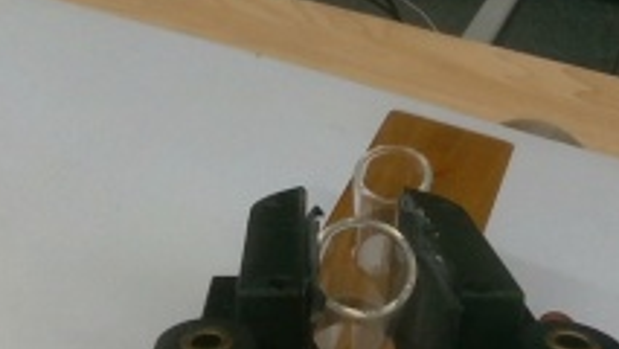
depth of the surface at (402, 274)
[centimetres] Close to 9.1 centimetres.
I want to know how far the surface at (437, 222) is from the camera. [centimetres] 9.2 centimetres from the camera.
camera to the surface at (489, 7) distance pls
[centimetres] It's about 153.8 centimetres away.
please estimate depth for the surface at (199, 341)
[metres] Roughly 0.071 metres.
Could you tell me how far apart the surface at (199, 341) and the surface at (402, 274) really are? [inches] Just about 1.3 inches.
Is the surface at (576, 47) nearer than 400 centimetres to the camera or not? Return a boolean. true
